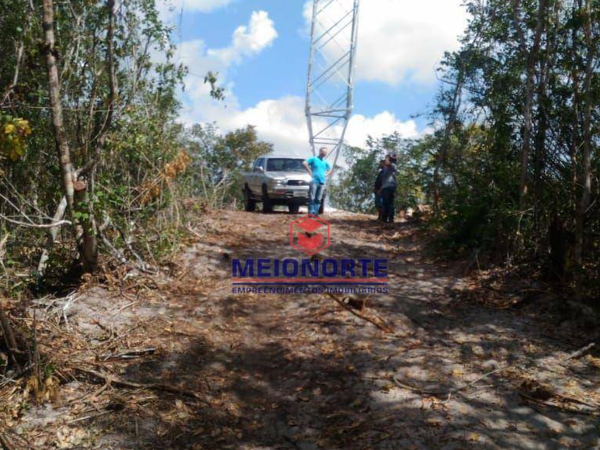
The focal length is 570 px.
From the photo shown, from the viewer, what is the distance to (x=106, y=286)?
7754mm

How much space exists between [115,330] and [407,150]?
11860 millimetres

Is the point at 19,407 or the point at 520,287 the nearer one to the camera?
the point at 19,407

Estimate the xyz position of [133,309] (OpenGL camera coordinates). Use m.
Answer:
(-2.19, -1.12, -7.45)

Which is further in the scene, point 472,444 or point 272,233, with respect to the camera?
point 272,233

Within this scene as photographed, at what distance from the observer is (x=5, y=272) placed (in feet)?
23.4

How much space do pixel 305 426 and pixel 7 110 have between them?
252 inches

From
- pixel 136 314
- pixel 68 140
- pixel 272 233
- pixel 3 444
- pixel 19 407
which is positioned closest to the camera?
pixel 3 444

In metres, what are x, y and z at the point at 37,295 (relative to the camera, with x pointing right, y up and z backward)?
(-3.56, -0.95, -7.63)

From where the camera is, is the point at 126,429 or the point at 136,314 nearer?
the point at 126,429

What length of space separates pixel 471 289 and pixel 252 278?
3.38 meters

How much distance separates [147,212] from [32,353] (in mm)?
4124

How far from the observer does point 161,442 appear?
15.5 feet

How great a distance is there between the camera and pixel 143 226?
914 centimetres

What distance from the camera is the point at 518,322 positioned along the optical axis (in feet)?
22.9

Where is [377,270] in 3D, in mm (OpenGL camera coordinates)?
(1298, -763, -9579)

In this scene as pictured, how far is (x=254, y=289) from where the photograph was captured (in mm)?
8800

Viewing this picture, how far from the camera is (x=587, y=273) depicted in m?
6.89

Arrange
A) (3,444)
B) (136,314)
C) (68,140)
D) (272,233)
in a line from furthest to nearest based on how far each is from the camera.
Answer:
(272,233) > (68,140) > (136,314) > (3,444)

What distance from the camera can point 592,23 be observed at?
7132mm

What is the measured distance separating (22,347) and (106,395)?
993mm

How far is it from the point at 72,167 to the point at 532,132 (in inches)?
262

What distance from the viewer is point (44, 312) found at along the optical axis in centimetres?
656
